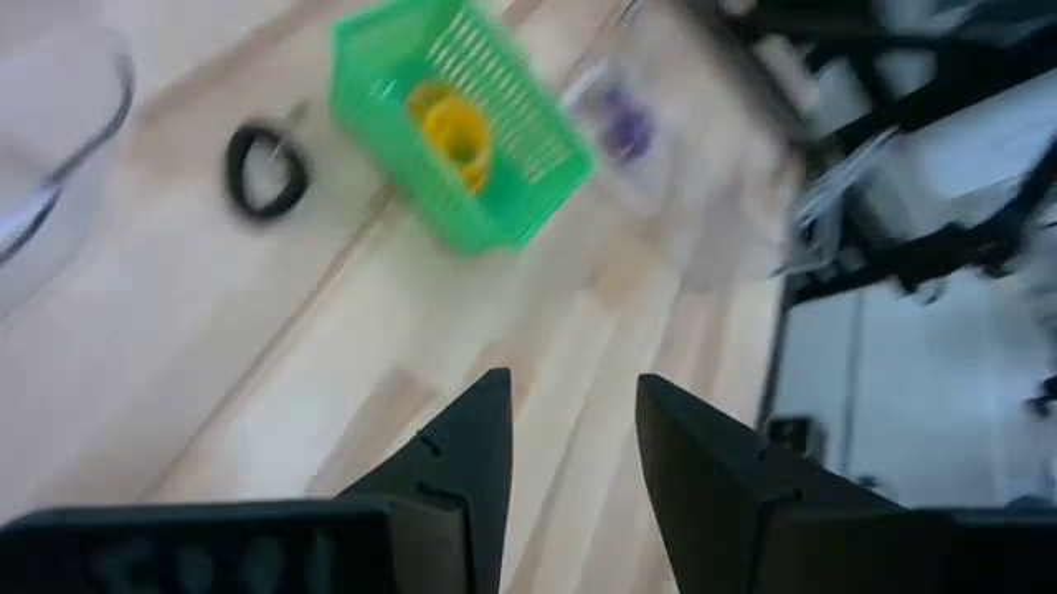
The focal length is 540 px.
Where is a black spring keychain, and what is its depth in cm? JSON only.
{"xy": [255, 132], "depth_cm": 29.0}
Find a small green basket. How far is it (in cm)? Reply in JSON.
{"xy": [417, 42], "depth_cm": 36.4}
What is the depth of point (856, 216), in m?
0.786
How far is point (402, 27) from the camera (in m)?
0.335
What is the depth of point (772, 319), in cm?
57.0
